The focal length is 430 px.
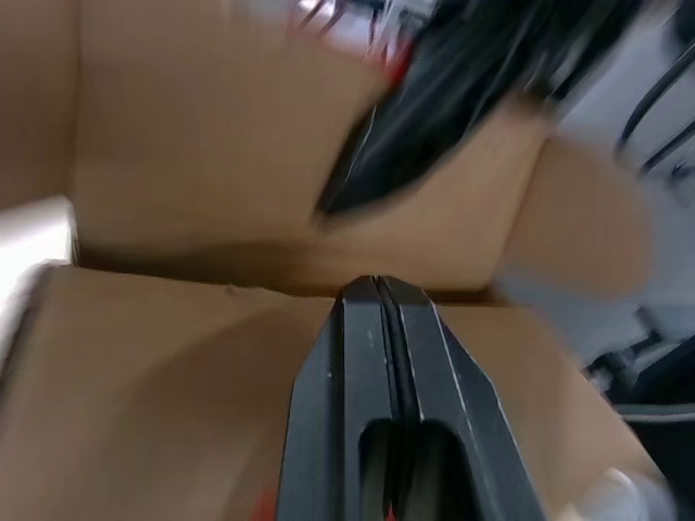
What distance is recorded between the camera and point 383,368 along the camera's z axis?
6.8 cm

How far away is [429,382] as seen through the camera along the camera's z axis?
0.213 feet

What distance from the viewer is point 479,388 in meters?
0.06

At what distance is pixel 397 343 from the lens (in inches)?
2.82
